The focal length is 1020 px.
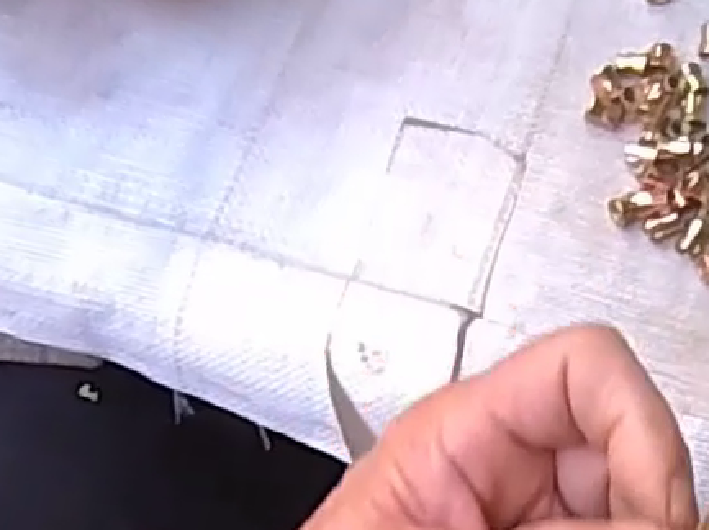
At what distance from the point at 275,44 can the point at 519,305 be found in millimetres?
123

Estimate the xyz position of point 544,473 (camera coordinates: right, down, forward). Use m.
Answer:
(0.043, 0.047, 0.226)

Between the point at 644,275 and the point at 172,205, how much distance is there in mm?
153

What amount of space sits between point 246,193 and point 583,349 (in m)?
0.155

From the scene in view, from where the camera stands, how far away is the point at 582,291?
31.6cm

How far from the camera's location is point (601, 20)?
1.127ft

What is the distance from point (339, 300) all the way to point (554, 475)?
0.362ft

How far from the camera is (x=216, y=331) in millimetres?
326

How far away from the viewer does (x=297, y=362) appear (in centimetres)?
31.9

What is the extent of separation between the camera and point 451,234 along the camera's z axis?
1.066 feet

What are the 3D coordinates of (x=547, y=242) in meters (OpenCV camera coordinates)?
(0.062, -0.007, 0.321)

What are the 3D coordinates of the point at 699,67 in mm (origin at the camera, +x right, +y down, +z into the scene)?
(118, -67, 331)

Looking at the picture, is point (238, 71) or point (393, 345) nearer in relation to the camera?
point (393, 345)

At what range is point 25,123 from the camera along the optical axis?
35.1 cm

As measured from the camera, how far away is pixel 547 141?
333 mm

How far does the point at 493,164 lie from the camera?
331 millimetres

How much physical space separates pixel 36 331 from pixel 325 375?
0.100 metres

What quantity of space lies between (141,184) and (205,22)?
63 millimetres

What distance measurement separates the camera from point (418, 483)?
0.720 ft
